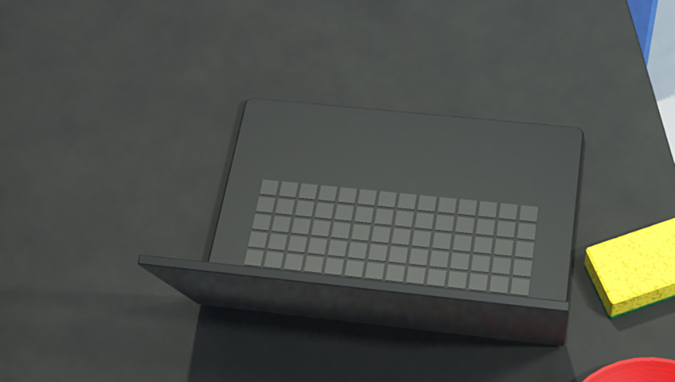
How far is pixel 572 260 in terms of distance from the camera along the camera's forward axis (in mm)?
1299

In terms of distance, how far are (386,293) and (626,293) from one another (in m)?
0.267

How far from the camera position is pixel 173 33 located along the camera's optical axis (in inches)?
57.94

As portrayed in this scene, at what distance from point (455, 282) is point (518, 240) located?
0.237ft

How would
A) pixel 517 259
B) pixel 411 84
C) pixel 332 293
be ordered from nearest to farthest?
pixel 332 293 → pixel 517 259 → pixel 411 84

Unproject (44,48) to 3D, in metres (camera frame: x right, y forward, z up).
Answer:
(-0.306, 1.478, 0.149)

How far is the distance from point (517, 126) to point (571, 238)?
0.429 feet

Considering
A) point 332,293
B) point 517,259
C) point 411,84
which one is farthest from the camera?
point 411,84

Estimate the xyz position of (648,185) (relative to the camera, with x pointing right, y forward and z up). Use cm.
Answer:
(29.2, 133.1, 0.5)

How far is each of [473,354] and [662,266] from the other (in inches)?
7.26

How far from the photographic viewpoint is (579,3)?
1.443 meters

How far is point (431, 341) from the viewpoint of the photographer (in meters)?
1.272

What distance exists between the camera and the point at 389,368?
1.263 meters

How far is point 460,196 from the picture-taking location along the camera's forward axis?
4.362 feet

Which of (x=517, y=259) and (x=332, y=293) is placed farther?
(x=517, y=259)

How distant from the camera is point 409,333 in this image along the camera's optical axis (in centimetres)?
127.8

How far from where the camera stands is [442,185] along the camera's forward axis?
1338mm

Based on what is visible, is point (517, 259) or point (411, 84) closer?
point (517, 259)

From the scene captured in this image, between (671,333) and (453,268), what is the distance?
0.202 meters

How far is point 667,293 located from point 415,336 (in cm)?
22.7

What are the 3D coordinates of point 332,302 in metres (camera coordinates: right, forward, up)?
(-0.004, 1.173, -0.093)

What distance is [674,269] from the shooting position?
1.246m
